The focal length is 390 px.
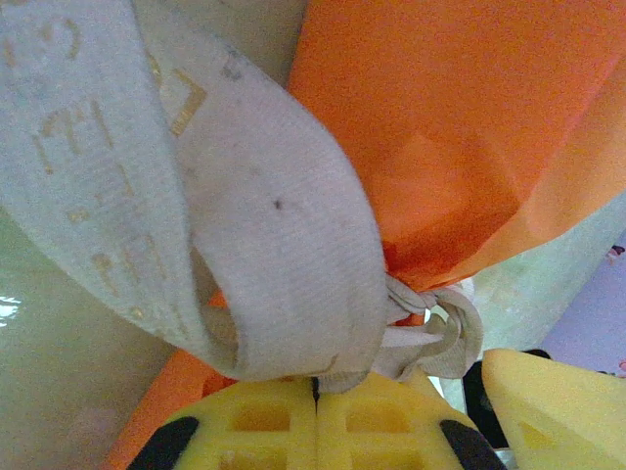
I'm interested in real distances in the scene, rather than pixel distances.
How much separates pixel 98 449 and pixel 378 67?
0.459ft

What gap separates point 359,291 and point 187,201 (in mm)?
29

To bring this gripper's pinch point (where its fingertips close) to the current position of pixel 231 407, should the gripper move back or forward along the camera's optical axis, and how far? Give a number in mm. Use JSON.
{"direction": "back", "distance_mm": 27}

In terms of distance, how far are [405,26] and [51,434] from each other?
0.458 feet

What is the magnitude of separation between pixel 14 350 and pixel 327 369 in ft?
0.257

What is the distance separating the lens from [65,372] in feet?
0.334

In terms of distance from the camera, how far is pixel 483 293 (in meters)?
0.265

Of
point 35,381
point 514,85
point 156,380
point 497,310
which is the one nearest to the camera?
point 514,85

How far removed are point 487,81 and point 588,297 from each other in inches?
21.76

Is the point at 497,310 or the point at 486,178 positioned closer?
the point at 486,178

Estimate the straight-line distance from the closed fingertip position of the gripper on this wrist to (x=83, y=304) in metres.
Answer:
0.060

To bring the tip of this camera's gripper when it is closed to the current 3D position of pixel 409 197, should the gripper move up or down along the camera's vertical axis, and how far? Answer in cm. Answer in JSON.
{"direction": "up", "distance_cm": 3.8}

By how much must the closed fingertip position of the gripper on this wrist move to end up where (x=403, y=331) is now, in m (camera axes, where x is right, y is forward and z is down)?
(0.022, 0.003, -0.005)

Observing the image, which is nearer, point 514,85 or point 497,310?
point 514,85

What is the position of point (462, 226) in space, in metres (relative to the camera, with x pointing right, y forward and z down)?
(0.035, 0.090, -0.002)

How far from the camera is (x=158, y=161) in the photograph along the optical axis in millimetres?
51

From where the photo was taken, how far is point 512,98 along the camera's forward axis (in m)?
0.078

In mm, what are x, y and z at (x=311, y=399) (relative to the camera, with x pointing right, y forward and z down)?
(0, 70, 30)

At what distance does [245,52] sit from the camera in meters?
0.089

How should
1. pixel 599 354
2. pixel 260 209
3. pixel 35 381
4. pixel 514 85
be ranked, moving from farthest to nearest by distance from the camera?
1. pixel 599 354
2. pixel 35 381
3. pixel 514 85
4. pixel 260 209

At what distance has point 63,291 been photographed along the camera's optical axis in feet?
0.299

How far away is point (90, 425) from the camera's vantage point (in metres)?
0.116

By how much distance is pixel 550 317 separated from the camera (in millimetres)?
442

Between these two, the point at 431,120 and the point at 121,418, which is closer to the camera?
the point at 431,120

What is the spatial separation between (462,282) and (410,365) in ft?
0.089

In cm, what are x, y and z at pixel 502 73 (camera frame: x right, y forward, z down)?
(3.8, 7.6, -3.2)

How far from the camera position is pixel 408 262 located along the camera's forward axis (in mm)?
97
